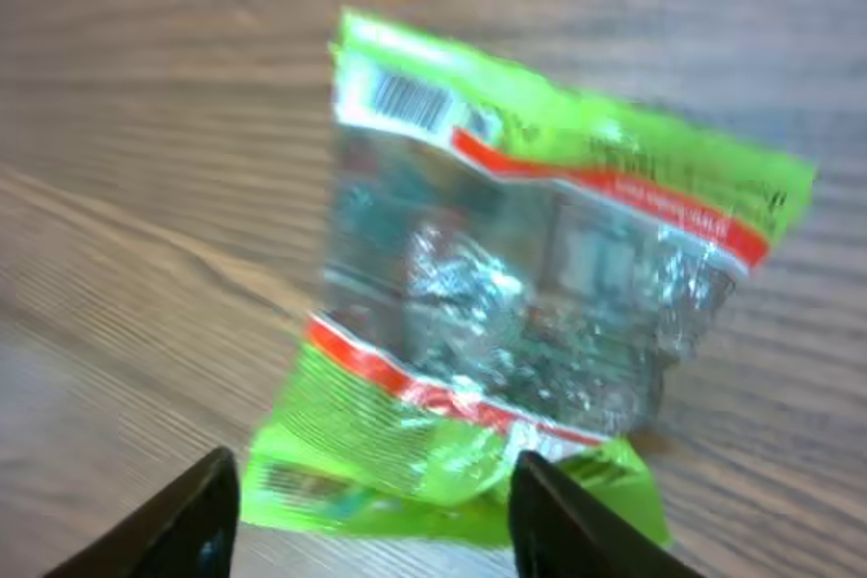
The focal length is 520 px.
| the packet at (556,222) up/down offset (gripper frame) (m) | up by 0.024 |
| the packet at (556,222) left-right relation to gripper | right |
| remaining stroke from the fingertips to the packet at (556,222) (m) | 0.079 |
